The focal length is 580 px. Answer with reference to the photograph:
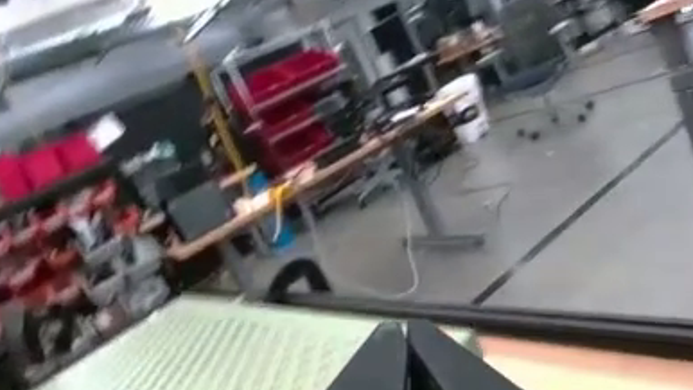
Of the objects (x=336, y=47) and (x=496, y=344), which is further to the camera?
(x=336, y=47)

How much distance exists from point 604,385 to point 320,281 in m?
0.561

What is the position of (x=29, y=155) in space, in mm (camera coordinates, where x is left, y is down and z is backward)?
(1269, -154, -2316)

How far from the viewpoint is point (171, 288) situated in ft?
8.206

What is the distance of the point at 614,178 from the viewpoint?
321.6cm

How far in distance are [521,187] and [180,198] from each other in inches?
86.83

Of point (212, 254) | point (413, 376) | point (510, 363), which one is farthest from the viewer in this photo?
point (212, 254)

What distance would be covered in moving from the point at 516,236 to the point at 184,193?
169.5 centimetres

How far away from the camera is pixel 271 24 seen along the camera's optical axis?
18.325 ft

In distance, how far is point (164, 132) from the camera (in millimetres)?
5180

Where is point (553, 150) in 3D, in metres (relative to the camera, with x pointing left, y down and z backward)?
(-1.493, -0.314, -4.220)

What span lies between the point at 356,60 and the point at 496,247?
123.01 inches

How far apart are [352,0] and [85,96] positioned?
2568 millimetres

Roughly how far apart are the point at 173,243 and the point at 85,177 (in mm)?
454

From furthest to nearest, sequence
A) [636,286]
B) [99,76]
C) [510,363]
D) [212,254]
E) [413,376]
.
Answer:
[99,76] > [212,254] > [636,286] > [510,363] > [413,376]

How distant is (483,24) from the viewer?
5386mm

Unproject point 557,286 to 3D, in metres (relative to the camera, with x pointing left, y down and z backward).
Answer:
(-0.868, 0.381, -2.362)

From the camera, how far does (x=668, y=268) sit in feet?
6.986

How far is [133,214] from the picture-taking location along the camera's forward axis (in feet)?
8.139

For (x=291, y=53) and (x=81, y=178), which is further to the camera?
(x=291, y=53)

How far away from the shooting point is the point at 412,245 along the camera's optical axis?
11.877 feet

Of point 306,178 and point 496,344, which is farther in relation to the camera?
point 306,178

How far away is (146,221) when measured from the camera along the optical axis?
2593 mm
